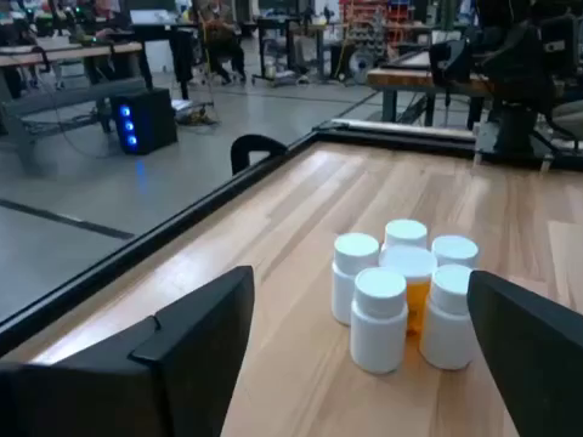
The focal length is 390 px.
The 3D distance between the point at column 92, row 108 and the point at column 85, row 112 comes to 0.08 m.
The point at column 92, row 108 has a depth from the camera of 3.93 m.
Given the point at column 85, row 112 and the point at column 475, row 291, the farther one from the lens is the point at column 85, row 112.
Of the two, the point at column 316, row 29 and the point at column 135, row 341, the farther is the point at column 316, row 29.
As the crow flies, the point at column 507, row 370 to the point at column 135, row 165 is 3.43 m.
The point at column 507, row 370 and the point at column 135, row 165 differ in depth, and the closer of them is the point at column 507, row 370.
